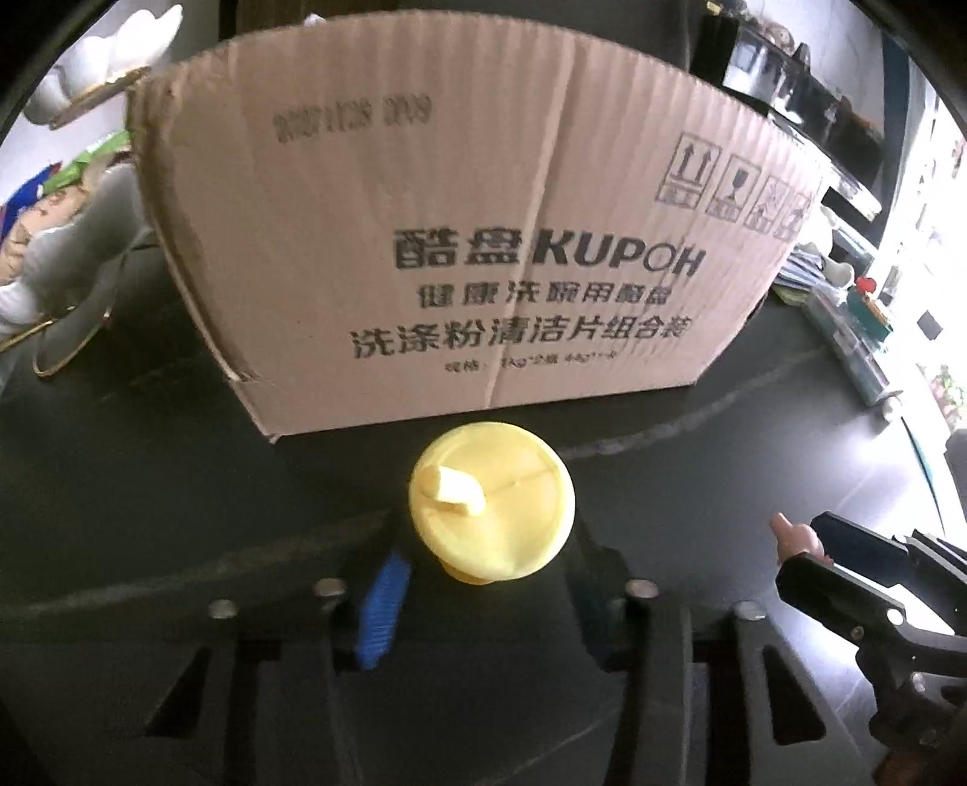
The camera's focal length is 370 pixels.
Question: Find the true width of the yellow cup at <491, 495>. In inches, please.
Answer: Something like 1.5 in.

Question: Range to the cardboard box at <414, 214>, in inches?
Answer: 3.1 in, roughly.

